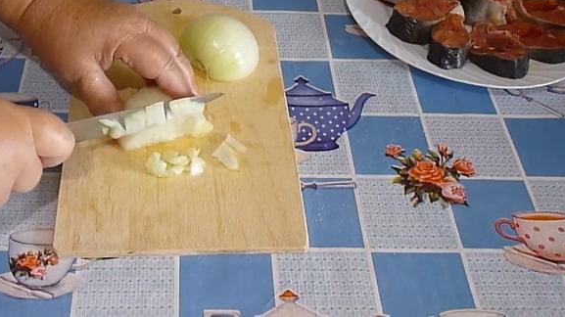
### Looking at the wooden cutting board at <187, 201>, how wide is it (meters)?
Just about 0.177m.

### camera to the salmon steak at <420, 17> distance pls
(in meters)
Estimated at 1.024m.

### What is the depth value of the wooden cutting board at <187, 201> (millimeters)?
I'd say 897mm.

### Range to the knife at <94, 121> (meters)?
0.905m.

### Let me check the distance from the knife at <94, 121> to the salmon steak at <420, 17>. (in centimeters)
Around 32.0cm.

